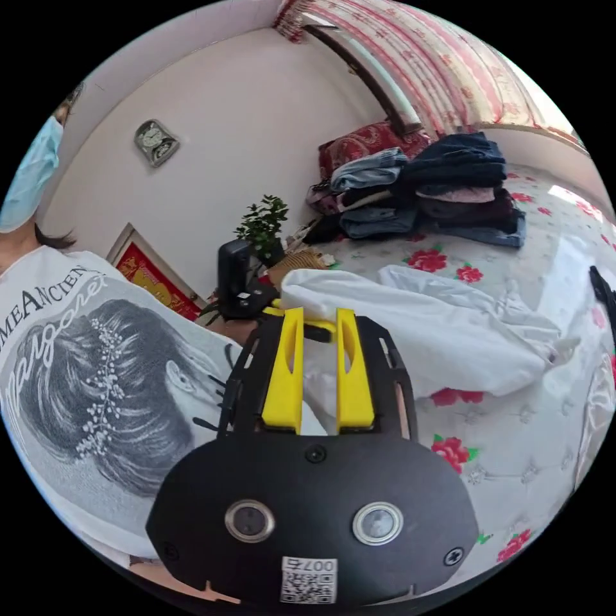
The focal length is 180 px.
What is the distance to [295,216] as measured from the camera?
4.832 ft

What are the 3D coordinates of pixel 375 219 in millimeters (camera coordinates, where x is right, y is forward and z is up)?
(276, 670, 399)

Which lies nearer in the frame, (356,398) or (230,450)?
(230,450)

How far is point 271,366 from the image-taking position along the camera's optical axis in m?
0.079

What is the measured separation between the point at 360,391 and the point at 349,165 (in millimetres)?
814

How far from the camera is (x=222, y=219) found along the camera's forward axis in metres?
1.271

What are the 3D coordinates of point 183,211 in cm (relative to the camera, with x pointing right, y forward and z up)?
(-102.2, 111.7, 84.0)

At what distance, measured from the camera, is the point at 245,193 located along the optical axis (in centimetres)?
123.7

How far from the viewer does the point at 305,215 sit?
149.0 centimetres

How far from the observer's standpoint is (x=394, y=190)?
0.571 meters

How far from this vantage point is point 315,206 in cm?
140.6

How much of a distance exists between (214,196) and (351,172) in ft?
3.834

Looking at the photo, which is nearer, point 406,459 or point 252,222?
point 406,459

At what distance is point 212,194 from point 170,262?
0.683 metres

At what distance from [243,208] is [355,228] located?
3.432 ft

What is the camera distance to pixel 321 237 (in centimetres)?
112.0

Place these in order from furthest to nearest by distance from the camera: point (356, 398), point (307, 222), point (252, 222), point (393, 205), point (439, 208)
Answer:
point (307, 222), point (252, 222), point (393, 205), point (439, 208), point (356, 398)

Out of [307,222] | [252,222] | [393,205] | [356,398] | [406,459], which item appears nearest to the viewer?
[406,459]

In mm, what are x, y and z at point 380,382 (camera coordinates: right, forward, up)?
(30, 69, -28)

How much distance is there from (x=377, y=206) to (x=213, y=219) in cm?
126.2

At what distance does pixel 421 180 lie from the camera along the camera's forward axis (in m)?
0.445

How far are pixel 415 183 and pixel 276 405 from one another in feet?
2.494
